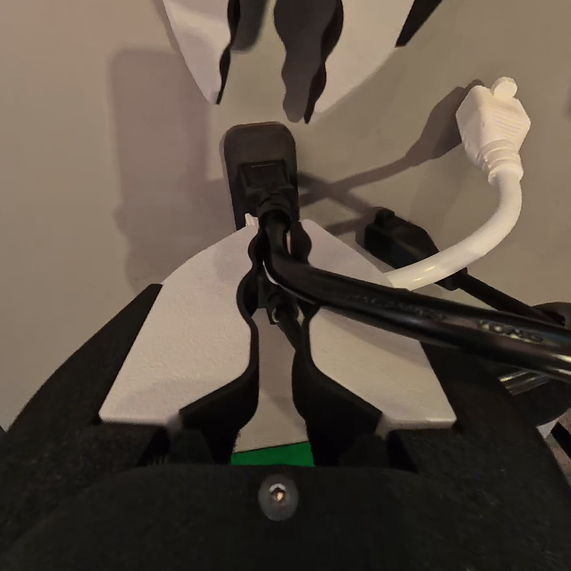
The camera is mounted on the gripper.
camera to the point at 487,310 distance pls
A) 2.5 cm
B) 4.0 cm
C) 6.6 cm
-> C
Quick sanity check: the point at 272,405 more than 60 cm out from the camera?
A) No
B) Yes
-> A
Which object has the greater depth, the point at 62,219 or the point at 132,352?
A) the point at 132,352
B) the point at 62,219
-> B
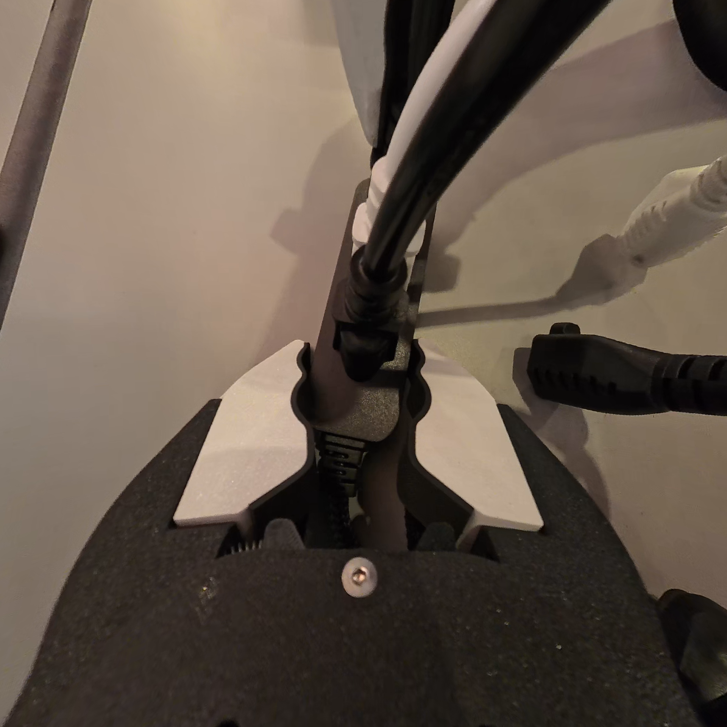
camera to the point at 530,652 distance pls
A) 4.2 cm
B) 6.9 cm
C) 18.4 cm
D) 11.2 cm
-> A
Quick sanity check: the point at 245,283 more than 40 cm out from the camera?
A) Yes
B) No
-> B
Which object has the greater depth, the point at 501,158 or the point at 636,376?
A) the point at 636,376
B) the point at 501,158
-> B
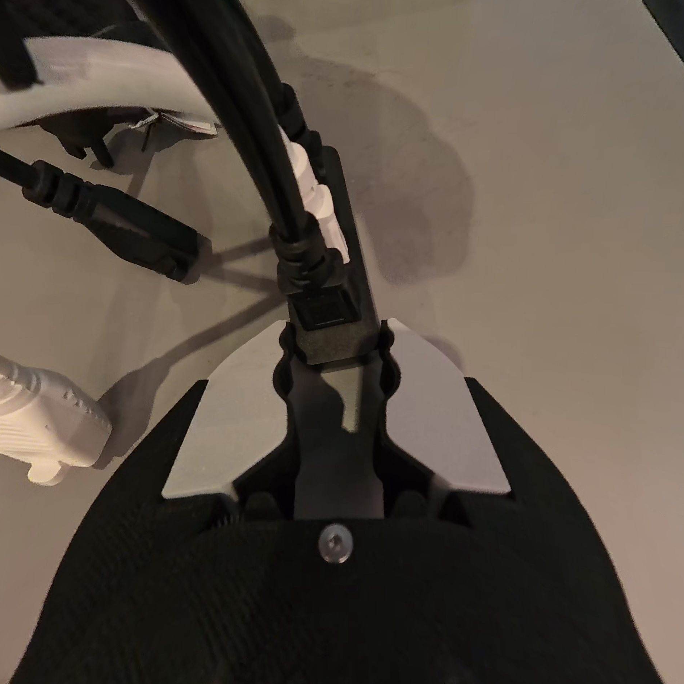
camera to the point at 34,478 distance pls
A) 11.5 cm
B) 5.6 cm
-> A
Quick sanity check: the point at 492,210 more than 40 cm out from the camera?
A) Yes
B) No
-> B
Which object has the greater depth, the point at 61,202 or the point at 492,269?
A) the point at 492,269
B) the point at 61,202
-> A
